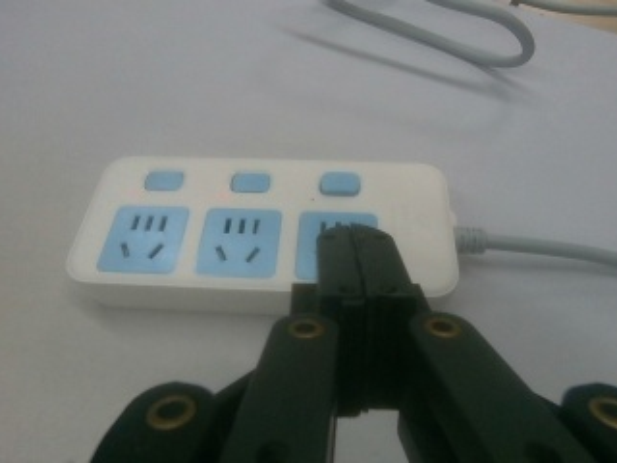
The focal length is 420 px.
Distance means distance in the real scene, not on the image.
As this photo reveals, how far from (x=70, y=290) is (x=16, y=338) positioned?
0.03 meters

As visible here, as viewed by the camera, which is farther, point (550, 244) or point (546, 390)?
point (550, 244)

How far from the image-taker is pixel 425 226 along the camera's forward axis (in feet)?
0.60

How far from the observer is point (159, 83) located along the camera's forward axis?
0.932ft

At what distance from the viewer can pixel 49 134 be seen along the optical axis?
0.26 metres

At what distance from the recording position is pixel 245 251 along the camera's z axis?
0.586 ft

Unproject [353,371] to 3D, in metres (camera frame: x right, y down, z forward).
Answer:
(0.009, 0.028, 0.083)

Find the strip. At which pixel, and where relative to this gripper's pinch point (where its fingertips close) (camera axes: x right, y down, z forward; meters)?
(197,236), offset (-0.058, -0.004, 0.071)

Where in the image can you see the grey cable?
(583, 253)

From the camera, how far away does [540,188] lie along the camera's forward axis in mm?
229

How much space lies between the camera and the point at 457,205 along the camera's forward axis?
0.736 ft

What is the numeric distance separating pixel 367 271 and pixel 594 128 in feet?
0.78

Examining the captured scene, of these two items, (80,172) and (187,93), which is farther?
(187,93)

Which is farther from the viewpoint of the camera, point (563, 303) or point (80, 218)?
point (80, 218)

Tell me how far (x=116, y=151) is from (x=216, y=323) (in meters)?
0.13

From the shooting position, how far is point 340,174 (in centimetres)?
19.7

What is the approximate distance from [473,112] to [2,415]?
28.8 centimetres

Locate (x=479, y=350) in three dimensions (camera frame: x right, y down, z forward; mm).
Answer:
(27, 19, 66)

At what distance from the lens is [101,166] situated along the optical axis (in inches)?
9.71
